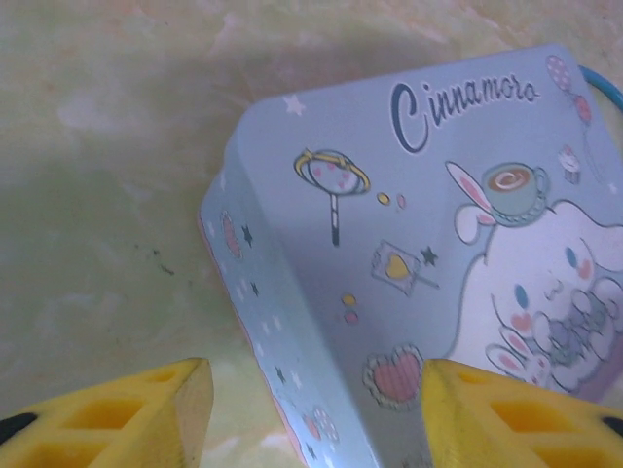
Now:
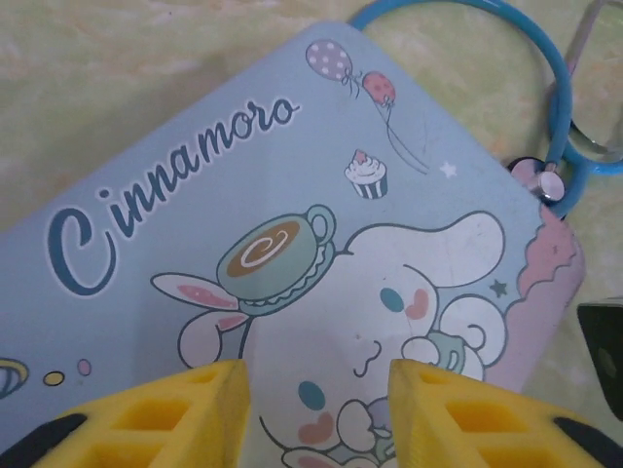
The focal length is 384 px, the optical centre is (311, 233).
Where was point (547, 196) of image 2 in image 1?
out of view
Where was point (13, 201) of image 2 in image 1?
[320, 69]
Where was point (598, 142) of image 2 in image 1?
out of view
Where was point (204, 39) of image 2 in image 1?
[452, 26]
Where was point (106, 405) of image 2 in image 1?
on the gripper
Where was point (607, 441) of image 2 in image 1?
on the gripper
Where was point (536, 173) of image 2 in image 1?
out of view
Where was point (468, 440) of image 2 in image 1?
on the gripper
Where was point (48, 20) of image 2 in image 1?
out of view
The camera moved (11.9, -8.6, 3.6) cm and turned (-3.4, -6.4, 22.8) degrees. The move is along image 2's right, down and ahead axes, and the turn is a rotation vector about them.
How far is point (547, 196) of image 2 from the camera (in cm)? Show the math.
Match in image 1: out of view, so can't triangulate
Depth by eye ≈ 21.6 cm
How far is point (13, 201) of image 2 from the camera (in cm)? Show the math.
Match in image 1: (320, 69)
Lens distortion: small
With the camera's turn undone = (320, 69) rotated by (3.4, 6.4, -22.8) degrees = (292, 43)
Shift in x = 292 - 13 = 279 px
Pixels from centre = 292 - 311 = -19 px
Depth = (focal length * move right - pixels from centre * move ahead) / shift = (384 * 11.9 - (-19) * 3.6) / 279 = (4569.6 - (-68.4)) / 279 = 4638 / 279 = 16.6 cm
